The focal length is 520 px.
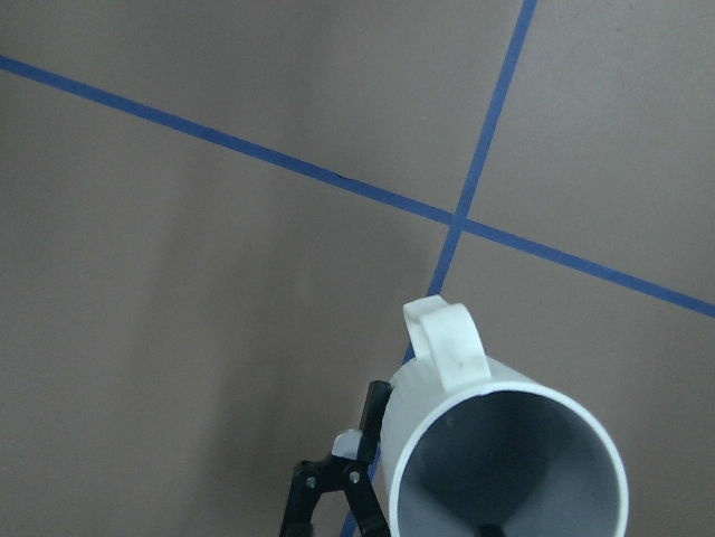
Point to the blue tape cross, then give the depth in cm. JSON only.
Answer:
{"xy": [456, 222], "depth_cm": 40.5}

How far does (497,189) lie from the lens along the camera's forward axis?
15.98 inches

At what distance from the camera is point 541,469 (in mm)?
212

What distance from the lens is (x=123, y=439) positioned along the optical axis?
1.303 feet

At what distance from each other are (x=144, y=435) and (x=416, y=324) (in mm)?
295

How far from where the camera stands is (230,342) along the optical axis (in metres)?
0.399

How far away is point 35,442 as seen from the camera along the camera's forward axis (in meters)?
0.394

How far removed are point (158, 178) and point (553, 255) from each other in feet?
1.021

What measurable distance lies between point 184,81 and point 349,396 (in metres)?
0.271

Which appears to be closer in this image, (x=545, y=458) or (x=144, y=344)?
(x=545, y=458)

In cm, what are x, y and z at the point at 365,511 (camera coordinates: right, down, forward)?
(0.4, 10.8, 23.4)

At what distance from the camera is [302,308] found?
40.1cm

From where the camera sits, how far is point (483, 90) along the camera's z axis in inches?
15.88

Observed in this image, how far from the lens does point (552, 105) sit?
0.406m

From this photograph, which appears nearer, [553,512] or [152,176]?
[553,512]

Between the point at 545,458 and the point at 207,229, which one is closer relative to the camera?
the point at 545,458

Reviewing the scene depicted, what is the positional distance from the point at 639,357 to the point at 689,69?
0.232 m

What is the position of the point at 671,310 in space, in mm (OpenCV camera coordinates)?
(251, 31, 415)
